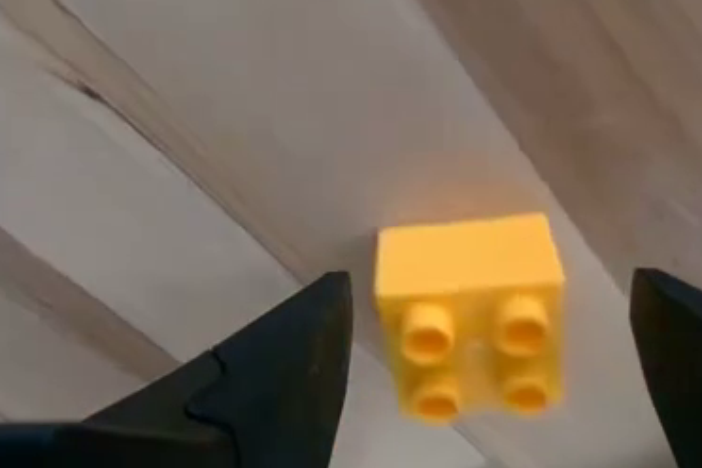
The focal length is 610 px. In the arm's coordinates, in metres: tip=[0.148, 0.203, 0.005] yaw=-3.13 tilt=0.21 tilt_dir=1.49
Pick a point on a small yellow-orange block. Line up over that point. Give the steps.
Small yellow-orange block: pixel (467, 317)
Going straight down, the gripper lands at: (498, 293)
Gap right in the picture ≈ -0.006 m
Gap up in the picture ≈ 0.000 m
Picture right, in the arm's axes = (cos(yaw), sin(yaw)) = (cos(-3.13), sin(-3.13)) = (-1.000, -0.012)
Picture up, in the arm's axes = (-sin(yaw), cos(yaw)) = (0.012, -1.000)
Move = gap right × picture right + gap up × picture up = -0.006 × (-1.000, -0.012) + 0.000 × (0.012, -1.000) = (0.006, 0.000) m
Goal = tip + move = (0.148, 0.203) + (0.006, 0.000) = (0.154, 0.203) m
Length of the move = √(0.006² + 0.000²) = 0.006 m
Lined up before the move (within 0.02 m)? 0.006 < 0.02, so yes
